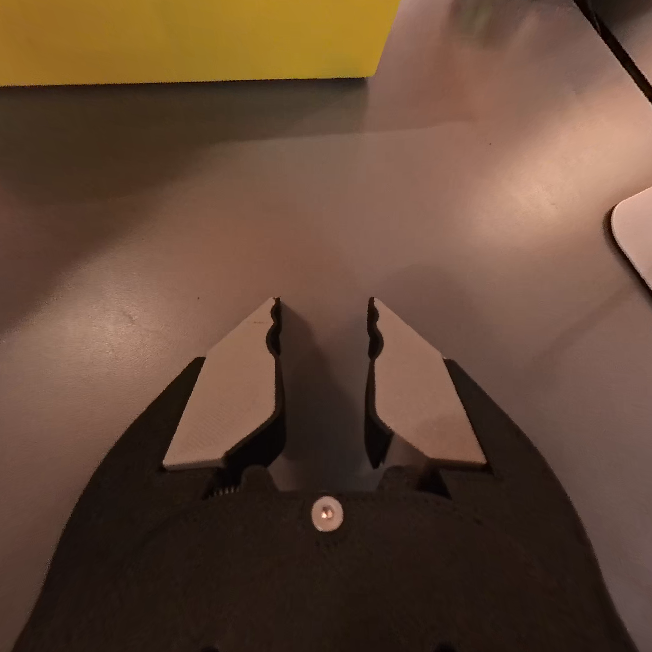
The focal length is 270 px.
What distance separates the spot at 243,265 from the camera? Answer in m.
0.157 meters.

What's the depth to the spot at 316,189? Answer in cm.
17.6 centimeters.

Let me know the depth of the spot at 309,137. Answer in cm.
18.6 centimeters.

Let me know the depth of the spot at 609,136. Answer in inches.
9.0 inches.

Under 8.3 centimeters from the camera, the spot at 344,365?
No.

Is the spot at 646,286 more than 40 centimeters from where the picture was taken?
No.

